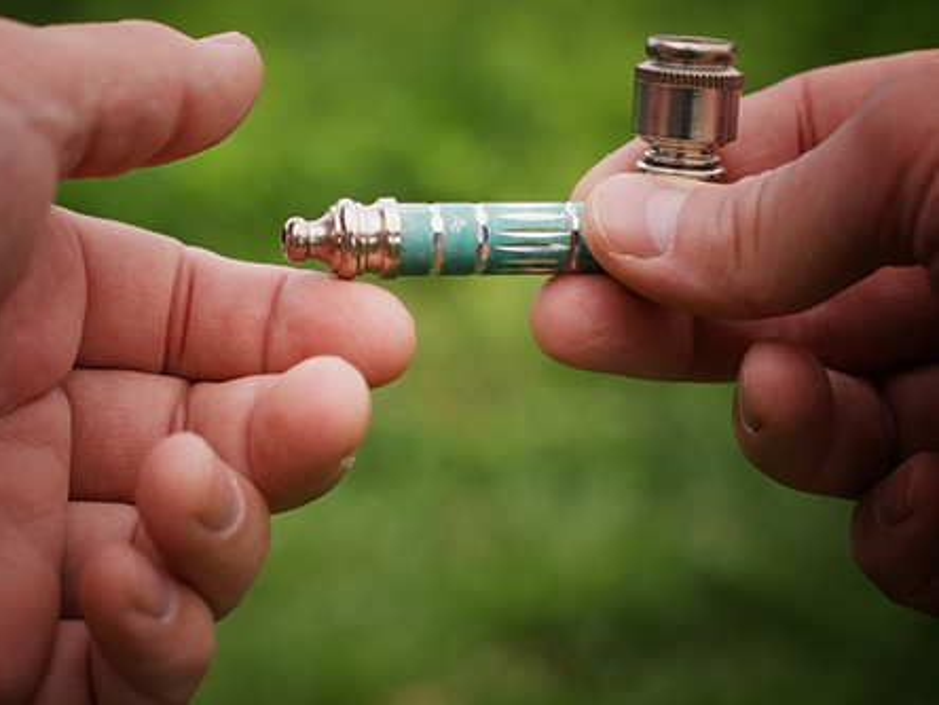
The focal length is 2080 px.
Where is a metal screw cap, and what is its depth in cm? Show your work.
Pixel: (686, 104)
Endpoints: (682, 174), (692, 37)
Apparent span = √((692 − 682)² + (174 − 37)²) = 137 px
Actual span ≈ 2.1 cm
Depth = focal length × actual span / apparent span = 2080 × 2.1 / 137 = 31.9 cm
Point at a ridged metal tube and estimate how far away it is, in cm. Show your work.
Pixel: (443, 238)
Endpoints: (282, 238), (582, 238)
Apparent span = 582 − 282 = 300 px
Actual span ≈ 4.5 cm
Depth = focal length × actual span / apparent span = 2080 × 4.5 / 300 = 31.2 cm
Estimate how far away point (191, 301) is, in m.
0.328
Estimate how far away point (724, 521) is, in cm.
43.4
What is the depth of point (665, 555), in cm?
42.4
